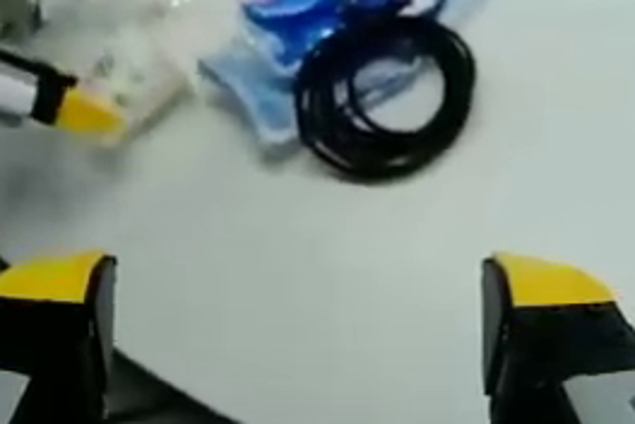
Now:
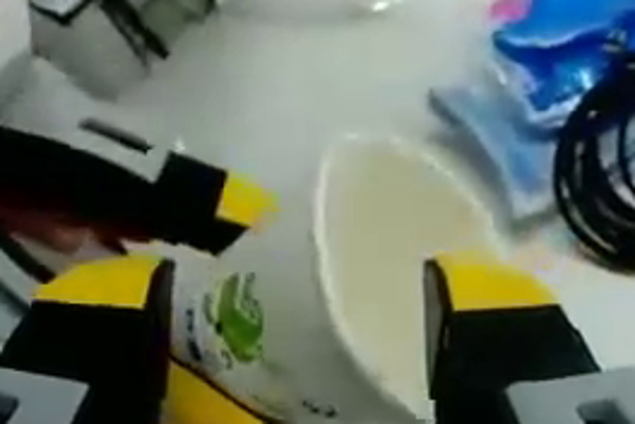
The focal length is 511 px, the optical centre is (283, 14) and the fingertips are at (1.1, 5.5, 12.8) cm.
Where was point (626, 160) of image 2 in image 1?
[357, 95]
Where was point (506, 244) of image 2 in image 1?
[263, 173]
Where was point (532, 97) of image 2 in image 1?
[280, 56]
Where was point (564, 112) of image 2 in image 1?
[303, 63]
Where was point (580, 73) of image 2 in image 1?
[322, 32]
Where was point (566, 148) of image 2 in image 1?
[305, 91]
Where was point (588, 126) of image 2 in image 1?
[322, 72]
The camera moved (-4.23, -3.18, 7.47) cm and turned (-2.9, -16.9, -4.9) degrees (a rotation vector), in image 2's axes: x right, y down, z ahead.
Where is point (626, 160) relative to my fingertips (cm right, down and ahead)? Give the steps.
Same point in image 1: (357, 95)
Lens distortion: too large to triangulate
Depth ≈ 20.1 cm
Right of the camera ≈ 16.7 cm
Down from the camera ≈ 7.1 cm
Offset = (right, down, depth) - fingertips = (16.7, 7.1, 20.1) - (1.1, 5.5, 12.8) = (15.6, 1.6, 7.3) cm
Between the fingers? no
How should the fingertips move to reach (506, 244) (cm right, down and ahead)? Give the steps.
Same point in image 1: (263, 173)
Lens distortion: too large to triangulate
Depth ≈ 22.2 cm
Right of the camera ≈ 11.3 cm
Down from the camera ≈ 11.6 cm
Offset = (right, down, depth) - fingertips = (11.3, 11.6, 22.2) - (1.1, 5.5, 12.8) = (10.2, 6.1, 9.4) cm
Between the fingers? no
